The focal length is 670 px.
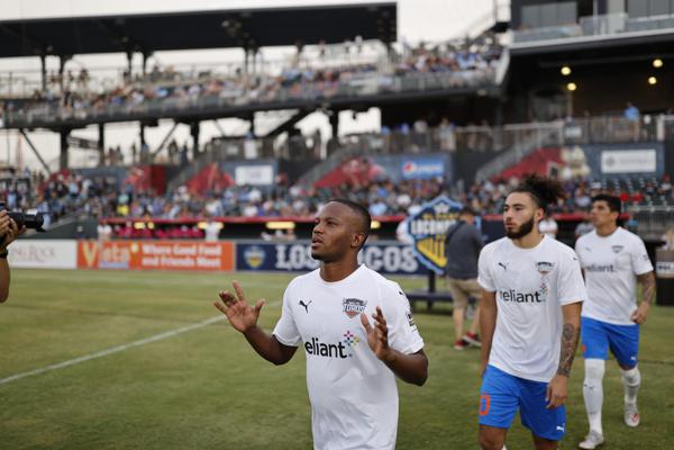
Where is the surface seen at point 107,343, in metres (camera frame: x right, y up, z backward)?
(-3.87, -2.00, -11.26)

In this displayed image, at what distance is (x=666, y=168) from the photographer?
1126 inches

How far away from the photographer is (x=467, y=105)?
42.6 meters

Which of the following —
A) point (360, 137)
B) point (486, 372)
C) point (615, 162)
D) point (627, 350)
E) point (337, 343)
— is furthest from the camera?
point (360, 137)

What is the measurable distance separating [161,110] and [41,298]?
27266mm

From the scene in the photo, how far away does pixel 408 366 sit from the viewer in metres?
3.32

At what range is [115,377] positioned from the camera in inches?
350

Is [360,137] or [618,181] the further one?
[360,137]

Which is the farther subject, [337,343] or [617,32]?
[617,32]

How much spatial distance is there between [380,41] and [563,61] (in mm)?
16048

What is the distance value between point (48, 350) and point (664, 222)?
20.4 metres

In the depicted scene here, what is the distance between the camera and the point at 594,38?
108 feet

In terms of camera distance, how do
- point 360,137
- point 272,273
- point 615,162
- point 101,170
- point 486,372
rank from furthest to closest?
1. point 101,170
2. point 360,137
3. point 615,162
4. point 272,273
5. point 486,372

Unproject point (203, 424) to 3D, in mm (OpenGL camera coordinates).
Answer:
(-1383, -2072, -6945)

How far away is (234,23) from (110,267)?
2491 cm

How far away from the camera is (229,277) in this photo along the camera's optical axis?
78.0 feet

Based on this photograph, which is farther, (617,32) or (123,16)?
(123,16)

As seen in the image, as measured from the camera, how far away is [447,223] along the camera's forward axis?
49.5 feet

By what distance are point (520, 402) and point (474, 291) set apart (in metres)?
6.73

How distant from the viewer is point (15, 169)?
17547 millimetres

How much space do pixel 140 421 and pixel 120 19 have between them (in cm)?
4529

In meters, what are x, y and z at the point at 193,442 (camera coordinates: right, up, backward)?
(-1.37, -2.08, -6.40)

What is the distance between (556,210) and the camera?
25938 mm
